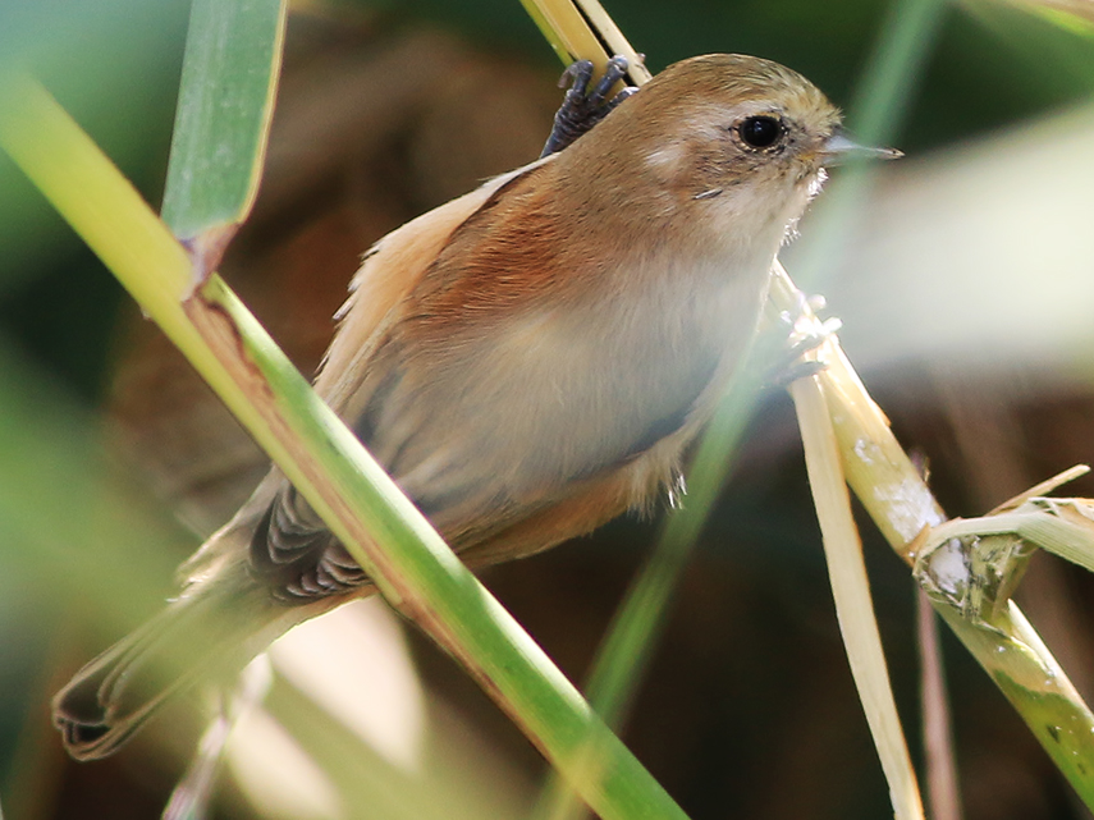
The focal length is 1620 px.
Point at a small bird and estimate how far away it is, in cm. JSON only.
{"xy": [515, 362], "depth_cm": 15.5}
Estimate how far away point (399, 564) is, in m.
0.111
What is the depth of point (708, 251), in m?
0.162
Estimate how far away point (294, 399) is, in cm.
11.2
